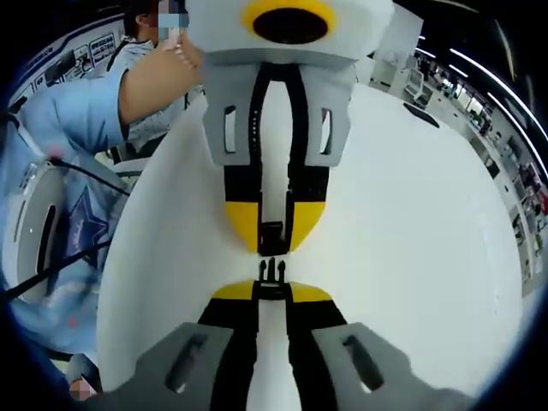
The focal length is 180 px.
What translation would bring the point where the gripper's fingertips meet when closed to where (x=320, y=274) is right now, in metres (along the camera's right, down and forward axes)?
(0.028, 0.003, 0.008)

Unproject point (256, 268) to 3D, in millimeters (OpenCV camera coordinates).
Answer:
(-13, 51, 135)

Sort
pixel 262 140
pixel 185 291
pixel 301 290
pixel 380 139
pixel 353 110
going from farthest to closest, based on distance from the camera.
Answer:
pixel 353 110 > pixel 380 139 > pixel 262 140 > pixel 185 291 > pixel 301 290

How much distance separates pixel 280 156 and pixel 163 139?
0.17m

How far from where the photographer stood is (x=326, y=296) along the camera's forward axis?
87 millimetres

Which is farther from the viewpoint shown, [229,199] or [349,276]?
[349,276]

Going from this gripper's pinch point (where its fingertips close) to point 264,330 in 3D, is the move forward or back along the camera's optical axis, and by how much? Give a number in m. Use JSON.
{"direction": "back", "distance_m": 0.020}

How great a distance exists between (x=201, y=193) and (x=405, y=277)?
0.22 metres

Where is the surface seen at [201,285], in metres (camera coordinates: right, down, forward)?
(-0.055, 0.064, 0.122)

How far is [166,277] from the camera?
0.395ft

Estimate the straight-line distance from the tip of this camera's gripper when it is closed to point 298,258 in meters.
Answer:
0.02

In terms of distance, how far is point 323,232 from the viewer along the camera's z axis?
0.16m

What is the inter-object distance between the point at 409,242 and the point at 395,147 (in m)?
0.19

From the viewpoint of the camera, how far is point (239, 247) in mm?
143

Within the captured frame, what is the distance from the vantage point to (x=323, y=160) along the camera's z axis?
107mm

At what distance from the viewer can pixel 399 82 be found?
223.6 centimetres

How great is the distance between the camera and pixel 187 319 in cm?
10.4

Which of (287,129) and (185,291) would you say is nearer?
(185,291)

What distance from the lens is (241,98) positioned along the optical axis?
86 mm

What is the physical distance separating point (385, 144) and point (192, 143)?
0.31m

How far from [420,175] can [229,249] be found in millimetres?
311

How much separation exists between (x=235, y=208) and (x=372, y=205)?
14.9cm

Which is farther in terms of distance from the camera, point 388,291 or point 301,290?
point 388,291

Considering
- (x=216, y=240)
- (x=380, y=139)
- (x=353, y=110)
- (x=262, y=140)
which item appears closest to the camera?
(x=216, y=240)

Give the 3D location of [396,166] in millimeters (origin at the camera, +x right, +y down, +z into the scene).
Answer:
(189, -56, 227)

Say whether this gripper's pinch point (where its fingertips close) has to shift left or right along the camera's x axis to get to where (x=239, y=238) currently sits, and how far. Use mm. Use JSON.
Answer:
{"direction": "left", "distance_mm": 40}

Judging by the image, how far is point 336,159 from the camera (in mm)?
108
